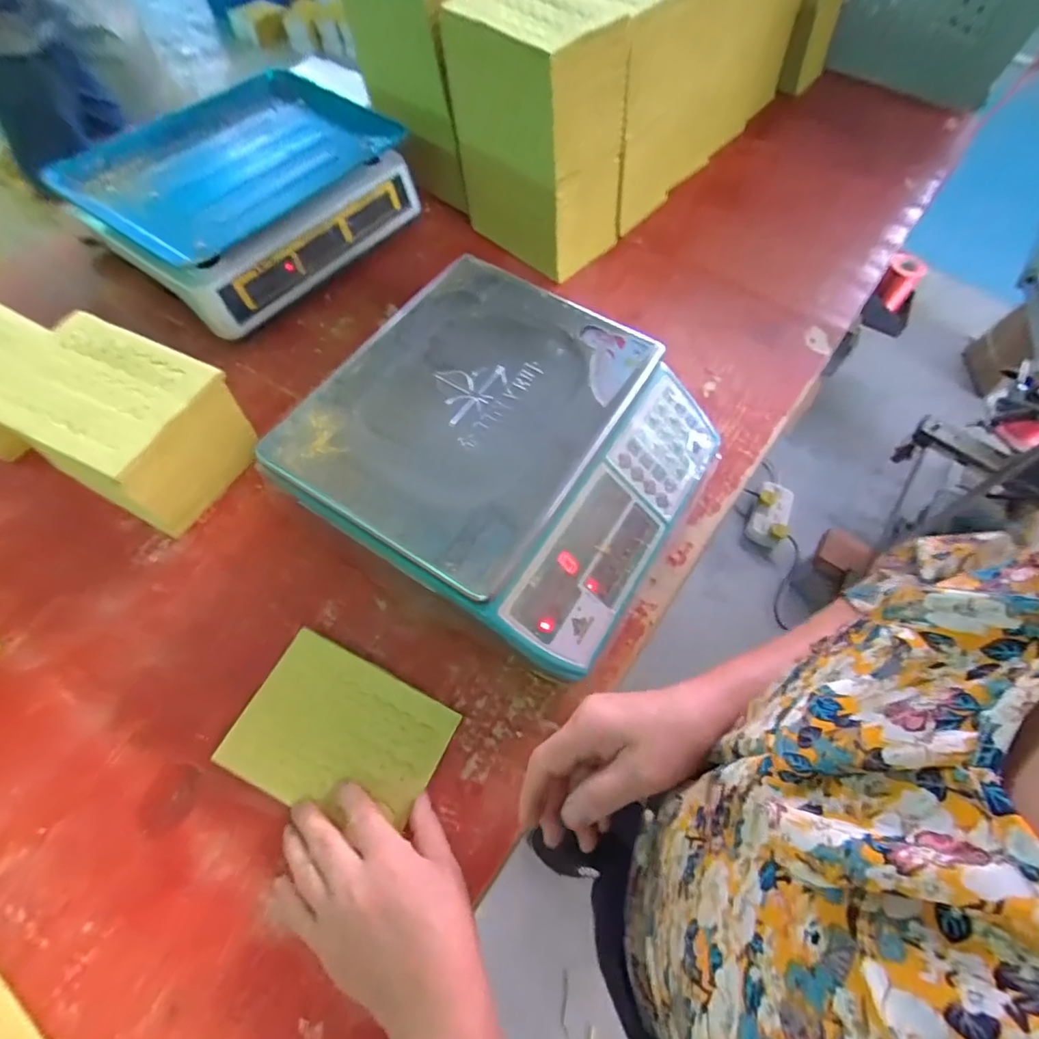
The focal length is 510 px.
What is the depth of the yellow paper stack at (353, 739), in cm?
40.7
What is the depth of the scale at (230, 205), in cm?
61.6
